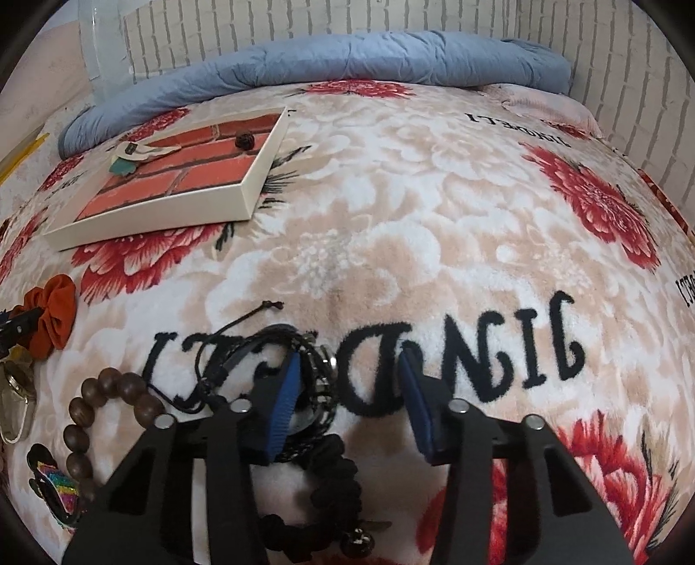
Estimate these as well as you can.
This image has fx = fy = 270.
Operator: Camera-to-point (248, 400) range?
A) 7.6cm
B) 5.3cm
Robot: A)
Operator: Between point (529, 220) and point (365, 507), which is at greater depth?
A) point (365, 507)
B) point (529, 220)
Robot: B)
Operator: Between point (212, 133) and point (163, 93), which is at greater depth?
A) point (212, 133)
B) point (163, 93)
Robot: B)
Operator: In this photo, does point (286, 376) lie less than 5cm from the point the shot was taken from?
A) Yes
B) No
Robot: B)
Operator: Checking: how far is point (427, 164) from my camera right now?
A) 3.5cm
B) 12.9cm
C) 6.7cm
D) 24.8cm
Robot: D)
